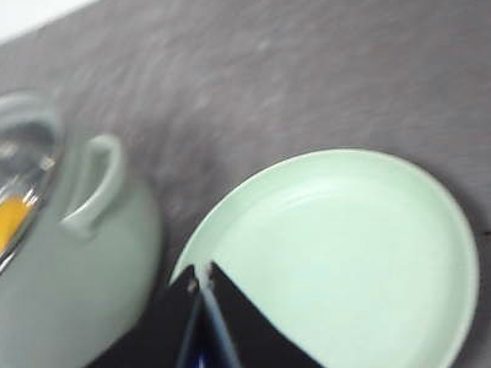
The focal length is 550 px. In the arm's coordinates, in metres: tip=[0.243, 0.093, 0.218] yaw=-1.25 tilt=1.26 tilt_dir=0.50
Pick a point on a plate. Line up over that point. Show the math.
Plate: at (352, 249)
Where the gripper would land: below the image
Gap right in the image ~ 0.006 m
Gap up in the image ~ 0.153 m
Image right, in the arm's axes = (cos(yaw), sin(yaw)) = (cos(-1.25), sin(-1.25)) = (0.315, -0.949)
Image up, in the arm's axes = (-sin(yaw), cos(yaw)) = (0.949, 0.315)
Move = gap right * image right + gap up * image up = 0.006 * (0.315, -0.949) + 0.153 * (0.949, 0.315) = (0.147, 0.043) m
New position = tip + move = (0.243, 0.093) + (0.147, 0.043) = (0.390, 0.136) m
Distance to move = sqrt(0.147**2 + 0.043**2) = 0.153 m
Lined up to begin with (within 0.02 m)? 0.153 >= 0.02, so no
